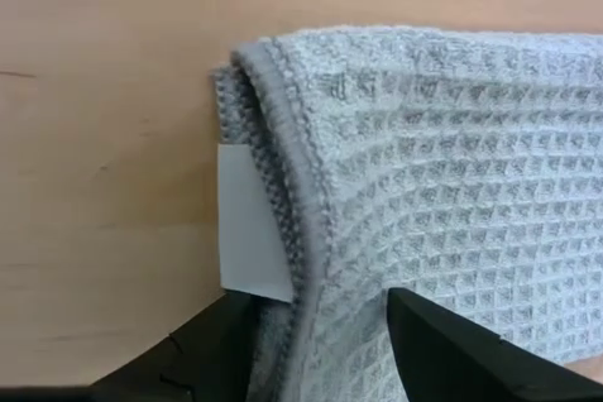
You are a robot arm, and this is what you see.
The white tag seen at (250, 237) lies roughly 2.9 cm from the fingertips.
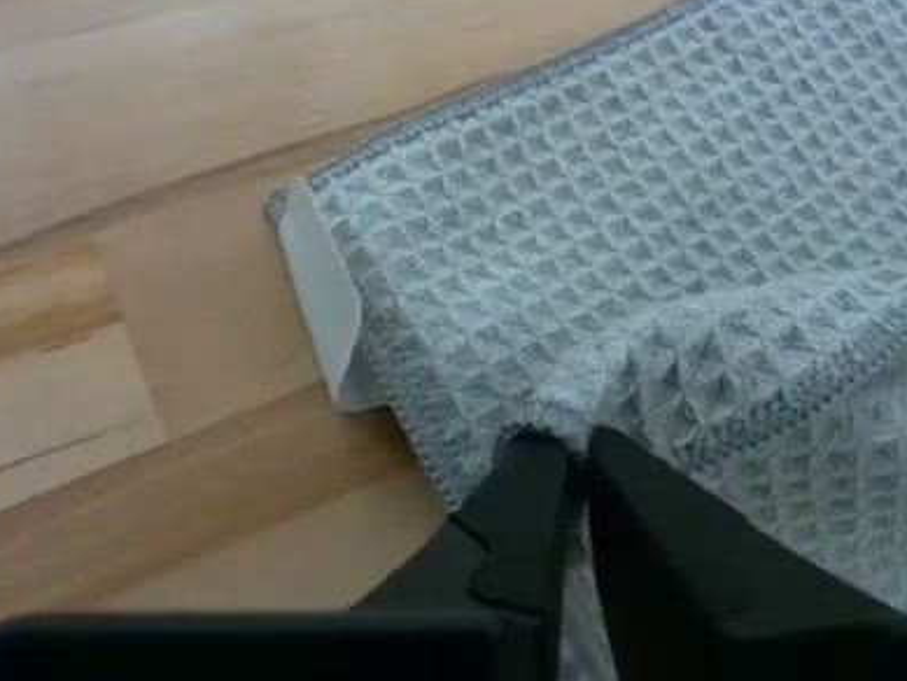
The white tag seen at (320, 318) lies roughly 6.2 cm from the fingertips.
